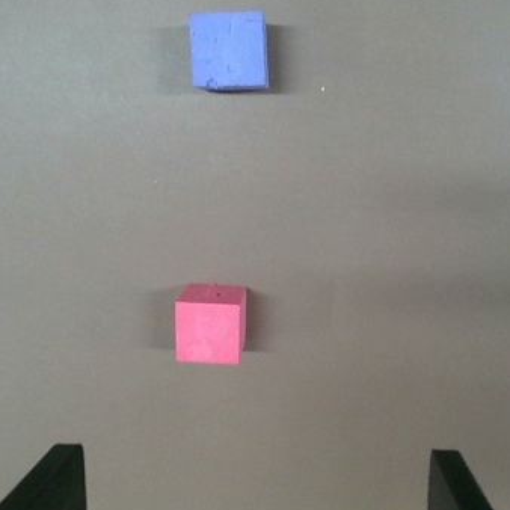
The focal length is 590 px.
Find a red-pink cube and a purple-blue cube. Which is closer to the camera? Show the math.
Red-pink cube: at (211, 326), depth ~ 54.4 cm
Purple-blue cube: at (227, 50), depth ~ 48.5 cm
Depths: 48.5 < 54.4
Closer to the camera: purple-blue cube
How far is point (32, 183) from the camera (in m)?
0.57
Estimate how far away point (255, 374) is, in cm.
61.7
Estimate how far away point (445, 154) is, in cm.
56.0
